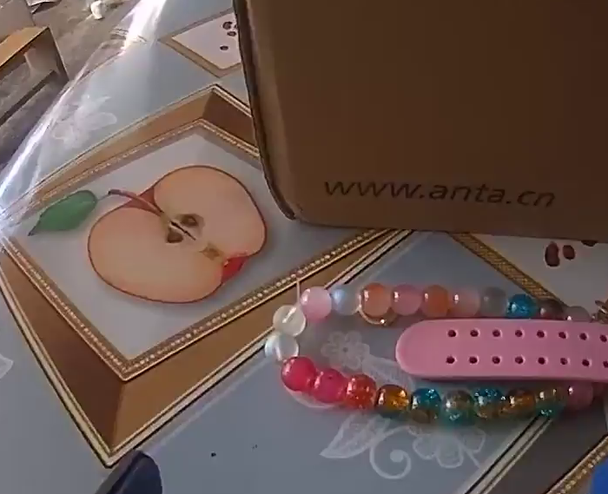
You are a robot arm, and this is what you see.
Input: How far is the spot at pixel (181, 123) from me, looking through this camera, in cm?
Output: approximately 23.4 centimetres
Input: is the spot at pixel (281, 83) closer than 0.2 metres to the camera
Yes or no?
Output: yes
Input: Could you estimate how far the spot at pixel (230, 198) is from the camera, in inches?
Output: approximately 7.9 inches
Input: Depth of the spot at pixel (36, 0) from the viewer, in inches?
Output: approximately 62.5 inches
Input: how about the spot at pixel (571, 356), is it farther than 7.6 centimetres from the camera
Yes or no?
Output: yes
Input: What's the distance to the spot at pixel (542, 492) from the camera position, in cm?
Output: approximately 12.2 centimetres
